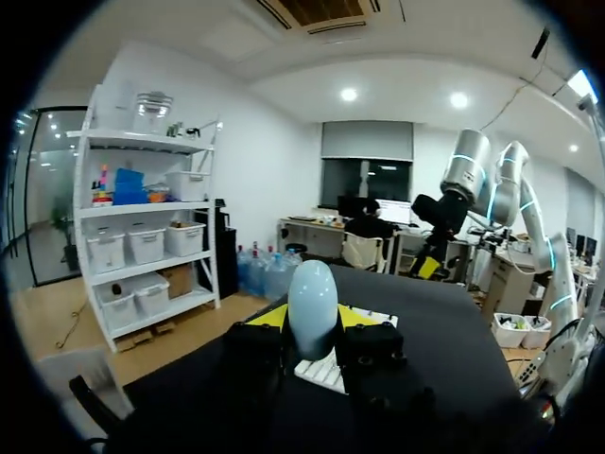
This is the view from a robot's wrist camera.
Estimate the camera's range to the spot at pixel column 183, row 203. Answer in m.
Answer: 1.2 m
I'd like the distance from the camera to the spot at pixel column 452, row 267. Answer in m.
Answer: 1.7 m
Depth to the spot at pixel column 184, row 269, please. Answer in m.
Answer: 1.5 m
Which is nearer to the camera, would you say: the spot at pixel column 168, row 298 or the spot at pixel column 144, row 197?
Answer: the spot at pixel column 144, row 197
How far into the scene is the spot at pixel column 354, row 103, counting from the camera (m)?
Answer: 2.3 m
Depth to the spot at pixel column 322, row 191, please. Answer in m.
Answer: 3.4 m
